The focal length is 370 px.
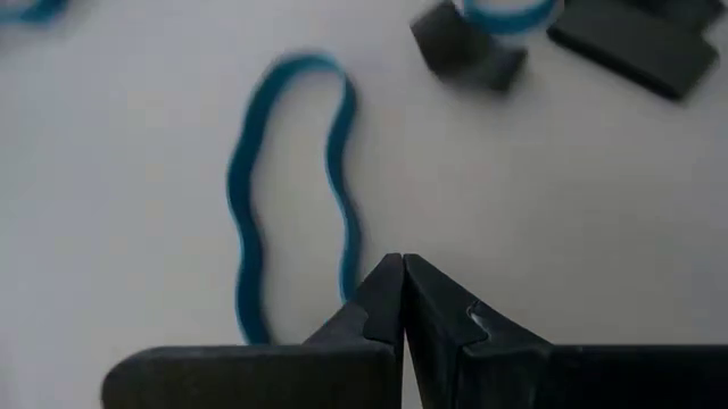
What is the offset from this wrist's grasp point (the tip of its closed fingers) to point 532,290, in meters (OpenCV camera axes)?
(0.049, 0.010, 0.022)

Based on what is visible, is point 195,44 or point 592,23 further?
point 195,44

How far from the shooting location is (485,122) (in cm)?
15.3

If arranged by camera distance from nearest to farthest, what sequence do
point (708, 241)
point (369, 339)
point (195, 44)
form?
point (369, 339)
point (708, 241)
point (195, 44)

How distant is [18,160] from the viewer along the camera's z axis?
215 mm

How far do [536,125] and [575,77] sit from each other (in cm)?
2.6

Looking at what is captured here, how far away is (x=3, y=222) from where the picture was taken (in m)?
0.204

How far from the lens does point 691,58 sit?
129 millimetres

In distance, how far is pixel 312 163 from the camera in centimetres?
16.7

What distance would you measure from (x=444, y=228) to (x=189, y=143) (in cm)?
13.4

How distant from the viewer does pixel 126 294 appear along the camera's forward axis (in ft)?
0.561

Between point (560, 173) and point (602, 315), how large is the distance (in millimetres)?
53

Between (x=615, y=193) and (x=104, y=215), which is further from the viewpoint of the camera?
(x=104, y=215)

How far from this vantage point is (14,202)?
206 mm

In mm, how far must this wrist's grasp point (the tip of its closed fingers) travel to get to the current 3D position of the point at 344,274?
41

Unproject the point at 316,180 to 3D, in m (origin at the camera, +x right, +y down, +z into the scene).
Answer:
(-0.022, -0.013, 0.164)

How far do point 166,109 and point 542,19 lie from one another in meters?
0.189

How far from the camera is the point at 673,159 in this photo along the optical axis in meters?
0.132

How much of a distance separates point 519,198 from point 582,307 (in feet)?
0.144

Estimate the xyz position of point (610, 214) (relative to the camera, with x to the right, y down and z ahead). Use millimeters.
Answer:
(88, 2, 132)

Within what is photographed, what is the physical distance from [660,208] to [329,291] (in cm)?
12.5

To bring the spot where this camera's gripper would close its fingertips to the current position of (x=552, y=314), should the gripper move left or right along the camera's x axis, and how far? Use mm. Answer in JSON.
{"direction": "right", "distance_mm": 54}

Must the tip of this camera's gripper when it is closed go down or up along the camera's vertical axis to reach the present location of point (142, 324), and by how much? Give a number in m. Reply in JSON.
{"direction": "down", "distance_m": 0.033}

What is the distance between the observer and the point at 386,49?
6.85 inches

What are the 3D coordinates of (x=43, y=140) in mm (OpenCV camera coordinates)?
(-190, -40, 214)

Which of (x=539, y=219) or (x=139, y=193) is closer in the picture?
(x=539, y=219)

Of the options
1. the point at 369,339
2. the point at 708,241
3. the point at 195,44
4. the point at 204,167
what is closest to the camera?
the point at 369,339
